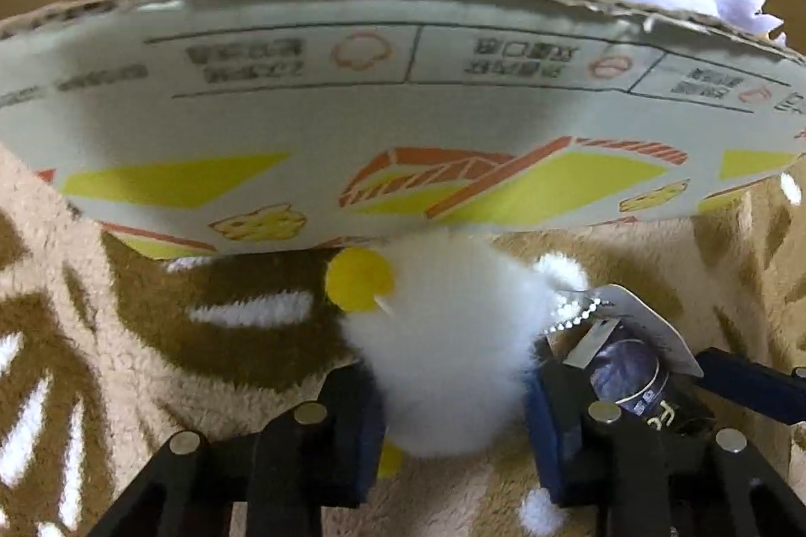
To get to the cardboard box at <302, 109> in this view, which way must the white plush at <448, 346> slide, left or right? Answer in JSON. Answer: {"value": "left"}
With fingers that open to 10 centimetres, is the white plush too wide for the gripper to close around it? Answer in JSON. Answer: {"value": false}
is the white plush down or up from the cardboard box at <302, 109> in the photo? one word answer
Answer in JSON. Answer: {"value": "down"}
